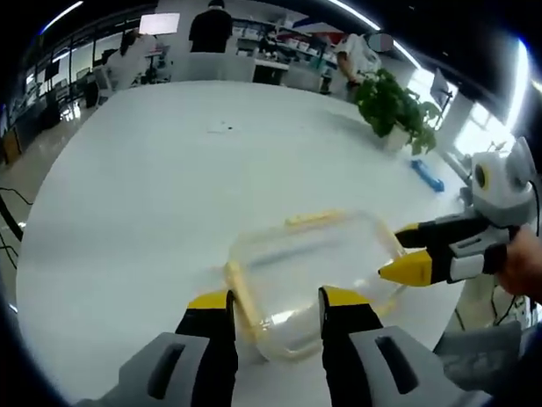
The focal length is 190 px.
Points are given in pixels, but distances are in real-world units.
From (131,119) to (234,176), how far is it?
0.407 meters

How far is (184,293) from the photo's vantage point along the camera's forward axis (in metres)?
0.163

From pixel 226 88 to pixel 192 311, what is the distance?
0.837 m

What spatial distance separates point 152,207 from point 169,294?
0.414 ft

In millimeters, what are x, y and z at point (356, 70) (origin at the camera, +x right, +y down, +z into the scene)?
(640, -1022, 1050)

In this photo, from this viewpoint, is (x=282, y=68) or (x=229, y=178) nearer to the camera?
(x=229, y=178)

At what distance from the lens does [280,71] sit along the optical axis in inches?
92.07

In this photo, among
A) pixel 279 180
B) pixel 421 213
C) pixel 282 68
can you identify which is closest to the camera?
pixel 279 180

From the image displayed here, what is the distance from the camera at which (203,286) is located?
0.572 ft

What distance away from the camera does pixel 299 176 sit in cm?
34.2

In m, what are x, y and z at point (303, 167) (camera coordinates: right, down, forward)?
(0.064, -0.072, 0.364)

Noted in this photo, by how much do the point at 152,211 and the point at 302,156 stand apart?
12.35 inches

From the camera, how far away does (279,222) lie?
0.841ft

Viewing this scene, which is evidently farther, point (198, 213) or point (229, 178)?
point (229, 178)

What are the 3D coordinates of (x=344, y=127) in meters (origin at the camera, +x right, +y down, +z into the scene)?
(0.286, -0.300, 0.645)

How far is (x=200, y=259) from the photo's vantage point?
19.4 cm

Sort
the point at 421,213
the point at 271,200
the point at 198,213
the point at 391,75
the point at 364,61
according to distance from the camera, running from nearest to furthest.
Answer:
the point at 198,213, the point at 271,200, the point at 421,213, the point at 391,75, the point at 364,61

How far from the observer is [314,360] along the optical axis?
0.439 feet

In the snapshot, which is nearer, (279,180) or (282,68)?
(279,180)

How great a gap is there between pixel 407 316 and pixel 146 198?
0.424 metres

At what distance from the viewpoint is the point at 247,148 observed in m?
0.369

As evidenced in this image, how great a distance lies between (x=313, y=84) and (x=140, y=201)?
2655 millimetres

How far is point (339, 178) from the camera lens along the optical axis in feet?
1.212
